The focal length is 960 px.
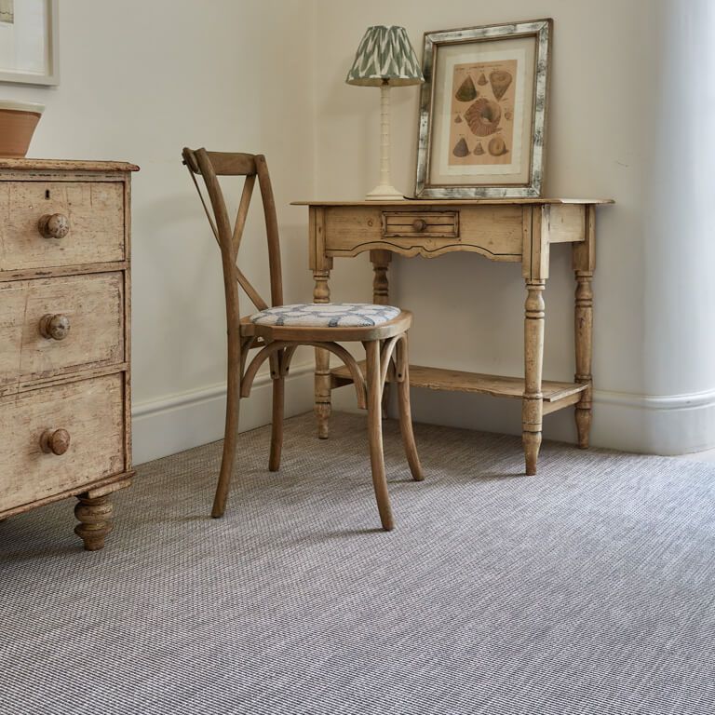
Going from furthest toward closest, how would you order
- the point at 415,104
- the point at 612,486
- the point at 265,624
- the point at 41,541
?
the point at 415,104 → the point at 612,486 → the point at 41,541 → the point at 265,624

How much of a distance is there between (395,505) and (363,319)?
537mm

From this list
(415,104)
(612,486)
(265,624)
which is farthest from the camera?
(415,104)

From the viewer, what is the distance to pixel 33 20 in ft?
8.30

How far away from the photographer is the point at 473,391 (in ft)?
9.76

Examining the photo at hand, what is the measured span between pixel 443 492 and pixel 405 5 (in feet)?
5.81

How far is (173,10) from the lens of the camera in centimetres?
299

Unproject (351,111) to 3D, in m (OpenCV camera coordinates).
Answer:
(-0.02, -0.91, 3.54)

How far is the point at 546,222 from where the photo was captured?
9.02 feet

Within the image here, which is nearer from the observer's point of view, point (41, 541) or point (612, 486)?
point (41, 541)

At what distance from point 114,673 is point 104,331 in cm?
81

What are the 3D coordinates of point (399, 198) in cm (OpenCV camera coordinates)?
(14, -53, 322)

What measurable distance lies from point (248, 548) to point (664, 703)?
102cm

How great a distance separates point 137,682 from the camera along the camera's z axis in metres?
1.61

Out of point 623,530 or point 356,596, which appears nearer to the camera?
point 356,596

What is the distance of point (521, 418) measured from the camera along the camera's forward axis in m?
3.26

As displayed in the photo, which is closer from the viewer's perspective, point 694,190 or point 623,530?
point 623,530

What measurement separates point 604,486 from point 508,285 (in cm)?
84

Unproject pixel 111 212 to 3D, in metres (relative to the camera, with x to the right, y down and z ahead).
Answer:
(-0.55, -0.32, 2.14)

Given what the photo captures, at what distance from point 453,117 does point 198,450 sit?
1.42 metres

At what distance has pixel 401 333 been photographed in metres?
2.44

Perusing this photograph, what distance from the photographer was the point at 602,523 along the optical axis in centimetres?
242

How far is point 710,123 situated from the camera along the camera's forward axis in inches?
119
